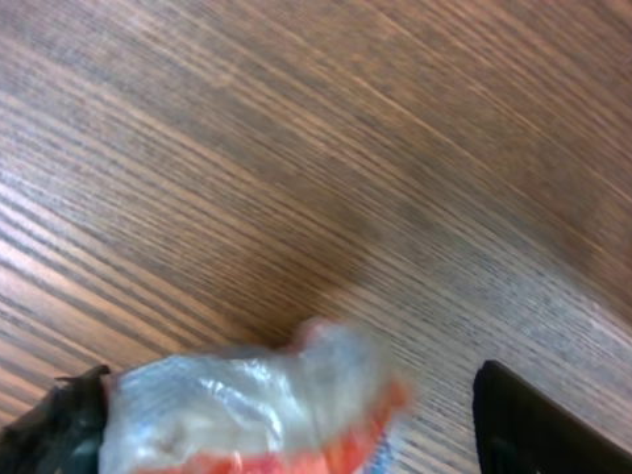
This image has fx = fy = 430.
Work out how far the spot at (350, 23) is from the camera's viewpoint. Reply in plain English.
About 10.7 centimetres.
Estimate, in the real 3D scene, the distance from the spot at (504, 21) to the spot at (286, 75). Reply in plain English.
They're about 5.7 centimetres apart.
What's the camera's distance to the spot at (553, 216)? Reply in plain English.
Estimated at 12.5 centimetres.
